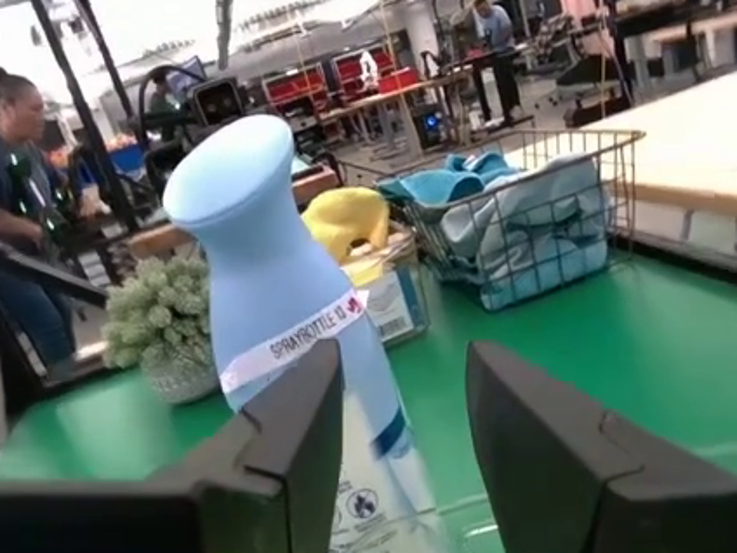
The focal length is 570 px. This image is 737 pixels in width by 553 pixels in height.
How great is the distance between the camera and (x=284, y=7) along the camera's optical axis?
4349 millimetres

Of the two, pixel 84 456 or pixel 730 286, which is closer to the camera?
pixel 730 286

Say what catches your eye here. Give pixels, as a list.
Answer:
- wire basket (612,192)

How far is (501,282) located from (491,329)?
0.186 feet

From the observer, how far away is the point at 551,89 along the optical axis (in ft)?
15.758

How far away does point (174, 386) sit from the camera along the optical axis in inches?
22.23

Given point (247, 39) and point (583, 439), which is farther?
point (247, 39)

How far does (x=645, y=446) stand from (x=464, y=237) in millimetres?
509

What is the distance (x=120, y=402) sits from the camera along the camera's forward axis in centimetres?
63.9

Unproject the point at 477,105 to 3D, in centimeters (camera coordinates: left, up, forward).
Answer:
(-91.9, 145.8, 482.2)

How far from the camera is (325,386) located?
0.268ft

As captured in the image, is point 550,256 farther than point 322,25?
No

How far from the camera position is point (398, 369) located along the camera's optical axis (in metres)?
0.519

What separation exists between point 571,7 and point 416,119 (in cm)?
147.6

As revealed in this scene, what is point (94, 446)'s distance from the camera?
1.822 feet

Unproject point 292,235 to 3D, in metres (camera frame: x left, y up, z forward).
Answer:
(0.025, 0.013, 0.184)

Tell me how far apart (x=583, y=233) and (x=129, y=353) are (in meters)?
0.460

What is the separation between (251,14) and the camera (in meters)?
4.300
